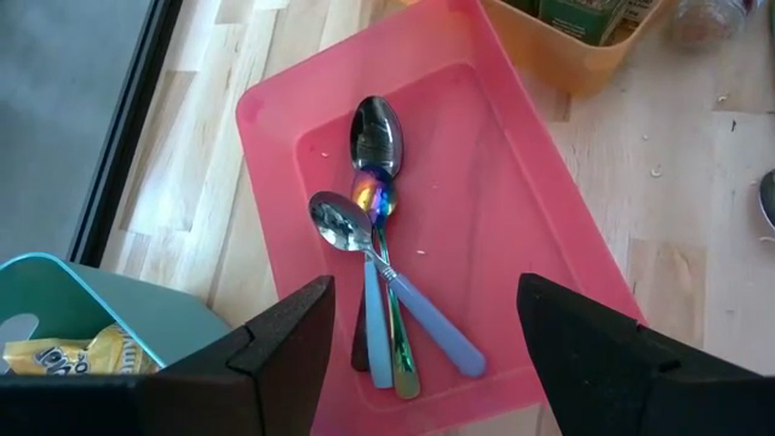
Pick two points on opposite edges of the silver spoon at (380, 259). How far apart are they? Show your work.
Actual span ≈ 16.4 cm
Endpoints: (314, 195), (486, 364)
Span in pixels = √((486 - 314)² + (364 - 195)²) = 241 px
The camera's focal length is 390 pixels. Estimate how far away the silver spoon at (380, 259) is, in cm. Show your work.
Distance from the camera = focal length × actual span / span in pixels = 390 × 16.4 / 241 = 26.5 cm
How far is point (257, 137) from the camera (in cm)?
29.7
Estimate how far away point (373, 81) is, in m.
0.312
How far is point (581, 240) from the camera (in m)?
0.234
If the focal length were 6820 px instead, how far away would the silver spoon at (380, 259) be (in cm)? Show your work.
Distance from the camera = focal length × actual span / span in pixels = 6820 × 16.4 / 241 = 464.1 cm
